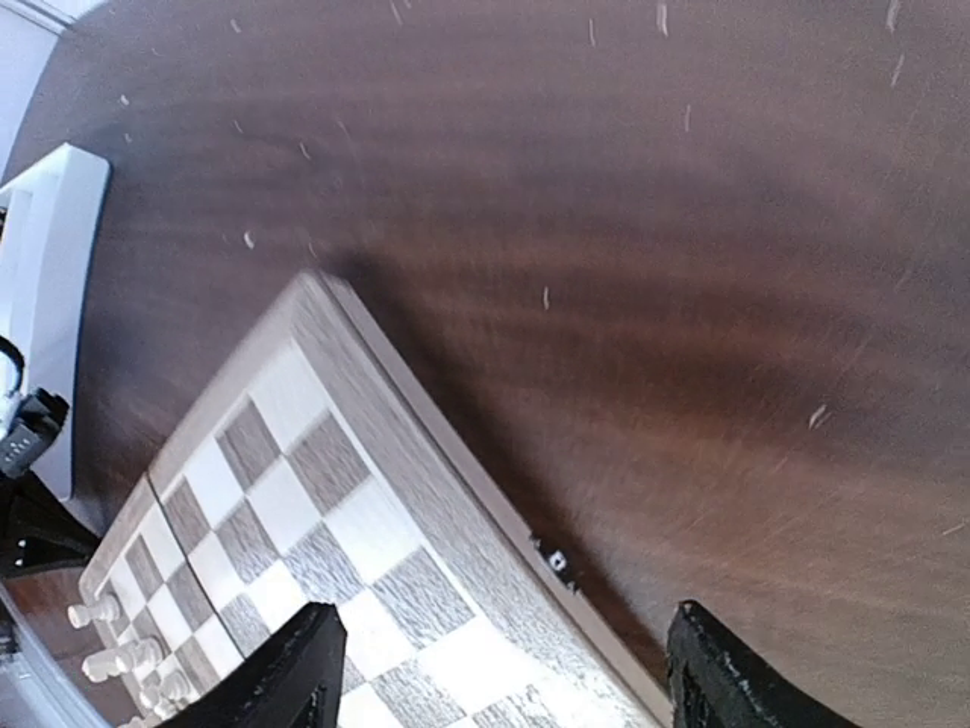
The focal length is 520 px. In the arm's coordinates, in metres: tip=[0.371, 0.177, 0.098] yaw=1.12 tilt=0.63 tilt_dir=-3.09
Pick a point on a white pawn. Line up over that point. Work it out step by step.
White pawn: pixel (143, 652)
Spot straight below the gripper: (583, 540)
Offset right in the image ≈ -0.235 m
Offset up in the image ≈ -0.093 m
Image right, in the arm's axes = (cos(yaw), sin(yaw)) = (cos(1.12), sin(1.12)) = (0.436, 0.900)
Image up, in the arm's axes = (-sin(yaw), cos(yaw)) = (-0.900, 0.436)
Move = offset right · image right + offset up · image up = -0.235 · (0.436, 0.900) + (-0.093) · (-0.900, 0.436) = (-0.019, -0.252) m
New position = tip + move = (0.371, 0.177) + (-0.019, -0.252) = (0.352, -0.075) m
Distance to move = √((-0.019)² + (-0.252)²) = 0.253 m
Already lined up (within 0.02 m)? 0.253 ≥ 0.02, so no
